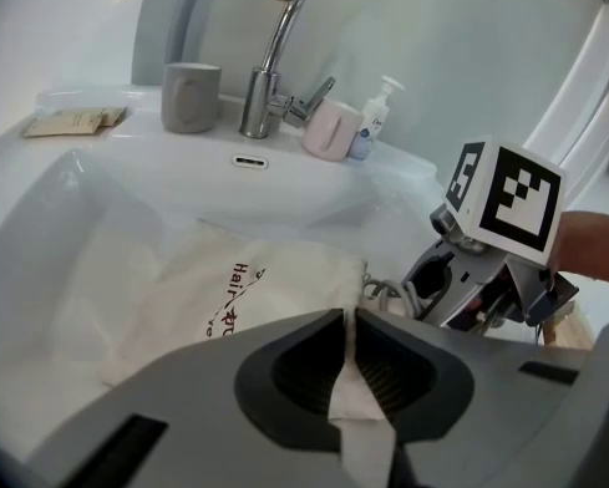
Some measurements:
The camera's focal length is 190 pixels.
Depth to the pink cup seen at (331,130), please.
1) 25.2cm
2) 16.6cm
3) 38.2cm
1
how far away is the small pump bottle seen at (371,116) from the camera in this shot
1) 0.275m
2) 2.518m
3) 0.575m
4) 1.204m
1
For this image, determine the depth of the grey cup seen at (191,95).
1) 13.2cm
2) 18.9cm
2
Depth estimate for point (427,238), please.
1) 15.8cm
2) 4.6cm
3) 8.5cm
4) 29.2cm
4
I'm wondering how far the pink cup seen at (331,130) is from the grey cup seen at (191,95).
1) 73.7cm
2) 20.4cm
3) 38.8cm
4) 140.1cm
2
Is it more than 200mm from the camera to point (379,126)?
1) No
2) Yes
2
